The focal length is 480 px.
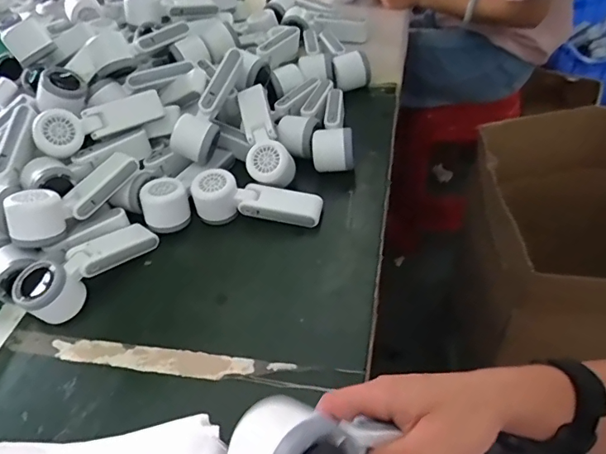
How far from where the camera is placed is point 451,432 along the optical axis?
29.7 cm

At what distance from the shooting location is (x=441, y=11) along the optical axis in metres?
1.03

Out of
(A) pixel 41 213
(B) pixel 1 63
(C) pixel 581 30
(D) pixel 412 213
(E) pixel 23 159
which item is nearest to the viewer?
(A) pixel 41 213

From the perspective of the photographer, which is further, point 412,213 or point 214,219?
point 412,213

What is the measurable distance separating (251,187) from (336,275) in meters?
0.17

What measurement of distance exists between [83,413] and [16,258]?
0.21 m

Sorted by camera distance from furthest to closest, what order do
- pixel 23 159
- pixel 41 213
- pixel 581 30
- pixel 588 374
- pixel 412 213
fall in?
pixel 581 30 → pixel 412 213 → pixel 23 159 → pixel 41 213 → pixel 588 374

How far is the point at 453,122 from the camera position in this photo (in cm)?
114.1

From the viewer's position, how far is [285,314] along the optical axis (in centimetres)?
55.0

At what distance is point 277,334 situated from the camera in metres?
0.54

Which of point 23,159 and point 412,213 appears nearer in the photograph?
point 23,159

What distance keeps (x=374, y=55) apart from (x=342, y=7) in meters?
0.14

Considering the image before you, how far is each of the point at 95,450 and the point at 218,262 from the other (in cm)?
25.1

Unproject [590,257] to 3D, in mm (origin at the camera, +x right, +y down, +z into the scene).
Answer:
(791, 83, 1311)

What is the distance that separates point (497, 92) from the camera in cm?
106.9

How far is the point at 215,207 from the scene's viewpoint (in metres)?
0.62

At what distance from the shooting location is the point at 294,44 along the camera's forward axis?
2.764 ft

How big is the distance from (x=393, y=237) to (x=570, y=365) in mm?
1222

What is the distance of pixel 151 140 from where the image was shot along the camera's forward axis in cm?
69.6

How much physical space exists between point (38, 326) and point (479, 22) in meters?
0.96

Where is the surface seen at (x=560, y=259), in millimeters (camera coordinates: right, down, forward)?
(728, 92, 1345)

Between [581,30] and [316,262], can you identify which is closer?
[316,262]

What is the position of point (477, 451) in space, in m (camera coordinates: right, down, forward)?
(0.107, 0.139, 0.293)
